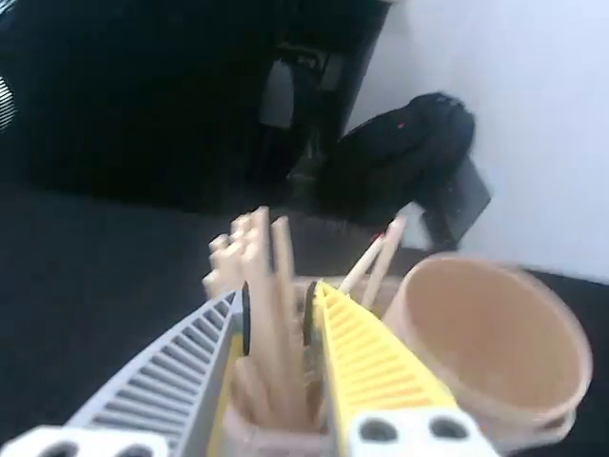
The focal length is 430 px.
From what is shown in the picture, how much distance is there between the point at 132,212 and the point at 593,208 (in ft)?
2.314

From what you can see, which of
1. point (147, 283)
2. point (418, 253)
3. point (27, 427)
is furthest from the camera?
point (418, 253)

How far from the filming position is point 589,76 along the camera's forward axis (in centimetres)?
71.4

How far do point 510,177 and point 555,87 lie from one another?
0.190 m

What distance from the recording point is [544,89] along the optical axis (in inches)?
31.98

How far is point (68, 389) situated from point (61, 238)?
0.469ft

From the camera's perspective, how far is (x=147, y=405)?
0.265ft

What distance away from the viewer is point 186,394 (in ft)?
0.276

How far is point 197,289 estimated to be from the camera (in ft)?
1.226

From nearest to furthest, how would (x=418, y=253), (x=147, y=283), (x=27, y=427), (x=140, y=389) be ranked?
(x=140, y=389) → (x=27, y=427) → (x=147, y=283) → (x=418, y=253)

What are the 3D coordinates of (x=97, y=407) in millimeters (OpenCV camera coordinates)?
(-35, 33, 77)

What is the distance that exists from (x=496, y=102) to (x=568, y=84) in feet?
0.620

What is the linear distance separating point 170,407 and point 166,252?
0.329 meters

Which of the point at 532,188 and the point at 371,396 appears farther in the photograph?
the point at 532,188

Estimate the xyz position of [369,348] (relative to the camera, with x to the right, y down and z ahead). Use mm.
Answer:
(17, 28, 98)

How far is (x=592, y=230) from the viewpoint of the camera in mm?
708

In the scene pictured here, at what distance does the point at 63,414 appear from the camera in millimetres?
284

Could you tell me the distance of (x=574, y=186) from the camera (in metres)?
0.746

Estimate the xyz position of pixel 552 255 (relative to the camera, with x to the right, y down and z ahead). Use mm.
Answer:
(462, 58, 778)

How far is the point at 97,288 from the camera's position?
0.355 m

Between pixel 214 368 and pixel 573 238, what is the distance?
31.96 inches

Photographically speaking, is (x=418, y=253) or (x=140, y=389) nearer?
(x=140, y=389)

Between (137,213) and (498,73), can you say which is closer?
(137,213)
